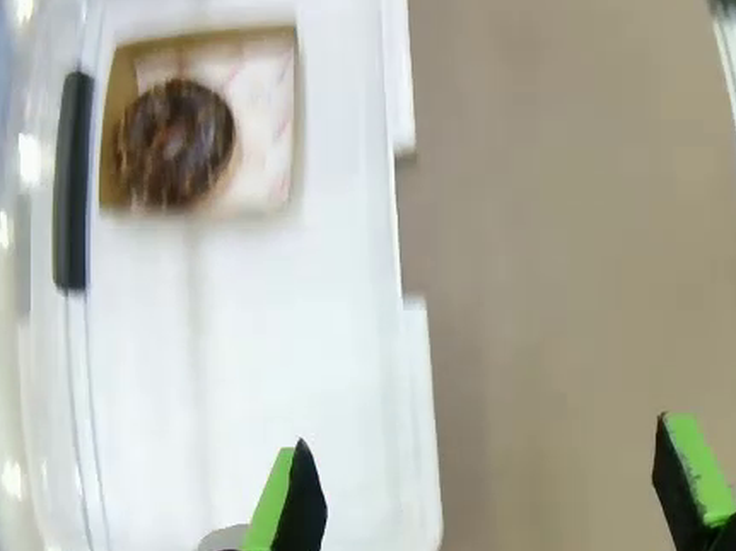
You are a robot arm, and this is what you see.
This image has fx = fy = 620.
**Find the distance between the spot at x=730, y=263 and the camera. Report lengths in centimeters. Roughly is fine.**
around 39cm

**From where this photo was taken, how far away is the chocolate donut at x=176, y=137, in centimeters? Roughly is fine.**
around 40cm

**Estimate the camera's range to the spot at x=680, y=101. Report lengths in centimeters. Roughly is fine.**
around 41cm

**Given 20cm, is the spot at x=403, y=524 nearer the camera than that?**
no

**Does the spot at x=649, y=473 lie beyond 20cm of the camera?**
yes

